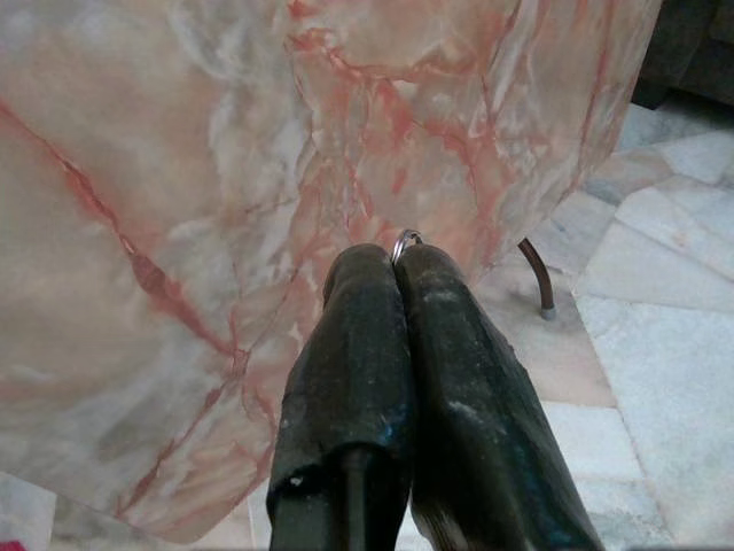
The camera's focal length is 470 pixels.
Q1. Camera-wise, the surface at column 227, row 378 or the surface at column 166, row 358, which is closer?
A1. The surface at column 166, row 358.

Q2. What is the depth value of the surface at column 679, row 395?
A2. 31.0 in.

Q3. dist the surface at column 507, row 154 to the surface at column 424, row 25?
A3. 9.1 in.

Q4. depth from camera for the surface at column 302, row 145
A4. 12.7 in.

